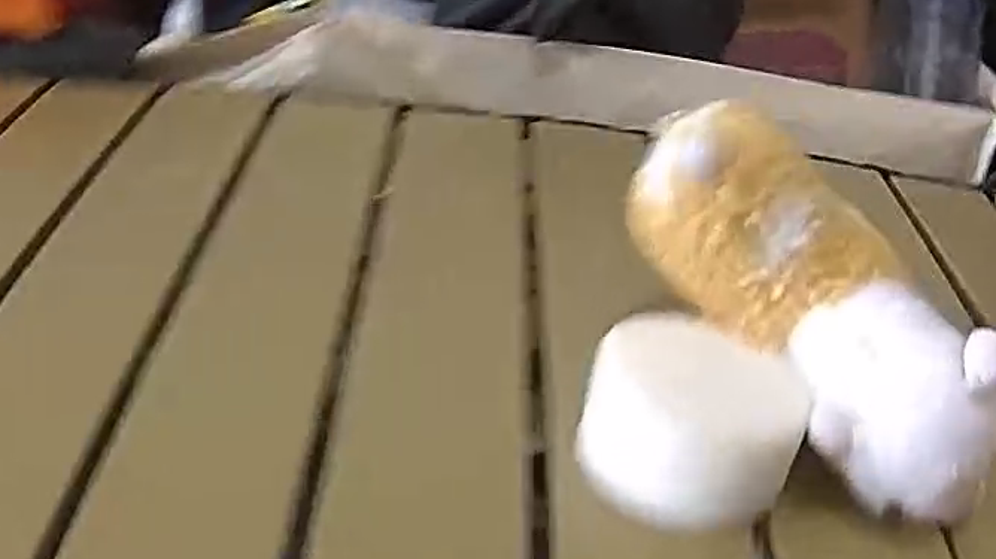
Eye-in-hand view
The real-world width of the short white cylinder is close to 2.3 in.
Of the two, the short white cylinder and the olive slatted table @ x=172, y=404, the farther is the olive slatted table.
